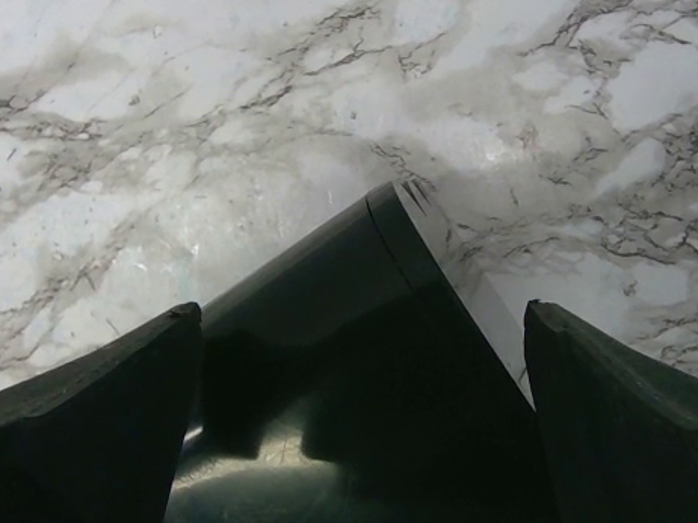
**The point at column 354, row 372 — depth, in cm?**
21.1 cm.

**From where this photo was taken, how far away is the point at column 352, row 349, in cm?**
20.8 cm.

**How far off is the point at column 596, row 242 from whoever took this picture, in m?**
0.305 m.

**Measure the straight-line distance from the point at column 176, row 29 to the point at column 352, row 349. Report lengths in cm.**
22.0 cm.

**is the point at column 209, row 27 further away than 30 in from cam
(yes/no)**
No.

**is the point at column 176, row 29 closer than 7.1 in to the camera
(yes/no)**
No.

